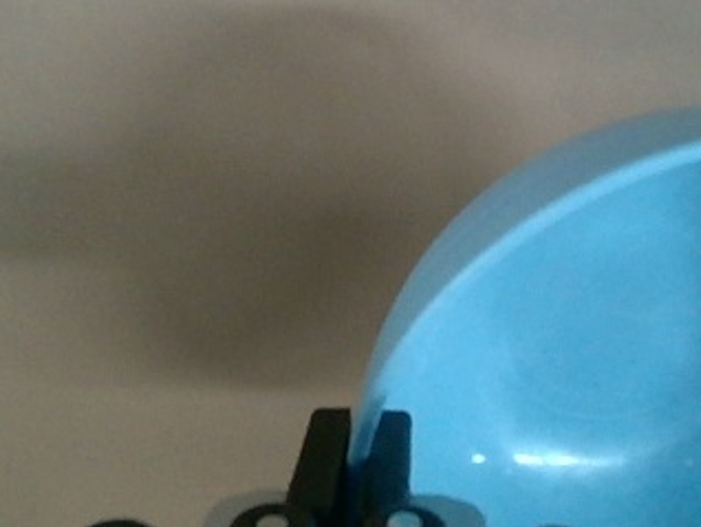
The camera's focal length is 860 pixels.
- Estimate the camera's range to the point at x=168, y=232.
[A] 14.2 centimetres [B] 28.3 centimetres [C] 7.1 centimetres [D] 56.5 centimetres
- B
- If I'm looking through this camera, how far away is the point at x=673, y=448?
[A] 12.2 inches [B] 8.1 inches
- B
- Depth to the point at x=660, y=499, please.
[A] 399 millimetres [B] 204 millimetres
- B
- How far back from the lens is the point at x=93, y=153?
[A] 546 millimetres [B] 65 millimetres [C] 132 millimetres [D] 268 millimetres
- D
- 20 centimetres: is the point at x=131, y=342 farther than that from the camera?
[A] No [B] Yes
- B
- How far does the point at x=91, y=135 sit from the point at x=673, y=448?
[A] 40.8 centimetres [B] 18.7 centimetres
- B
